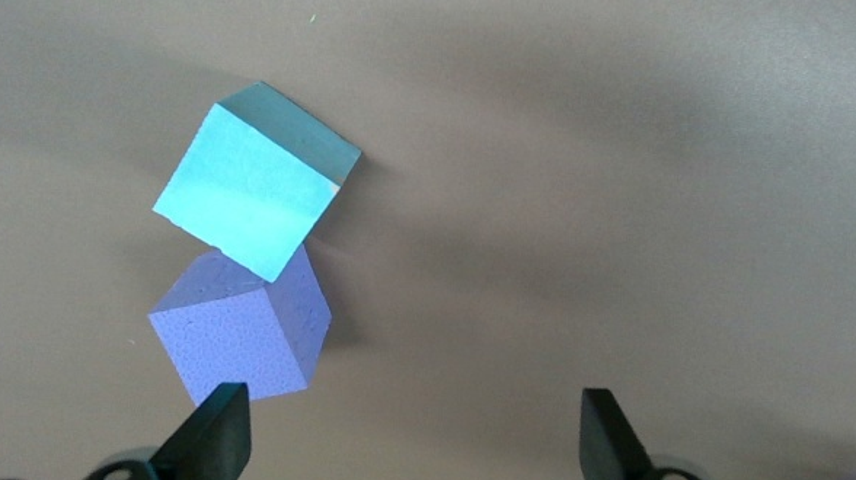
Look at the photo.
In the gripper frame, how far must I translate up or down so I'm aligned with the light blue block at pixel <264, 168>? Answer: up by 2.8 inches
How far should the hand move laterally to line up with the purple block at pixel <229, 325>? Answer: left by 3.7 inches
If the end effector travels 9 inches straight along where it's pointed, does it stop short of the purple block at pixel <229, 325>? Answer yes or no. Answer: no
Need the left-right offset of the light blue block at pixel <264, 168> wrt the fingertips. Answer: left by 2.7 inches
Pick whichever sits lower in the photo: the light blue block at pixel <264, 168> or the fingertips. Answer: the fingertips
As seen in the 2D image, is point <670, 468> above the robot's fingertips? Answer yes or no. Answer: no
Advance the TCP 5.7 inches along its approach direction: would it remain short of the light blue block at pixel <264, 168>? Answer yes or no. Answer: no
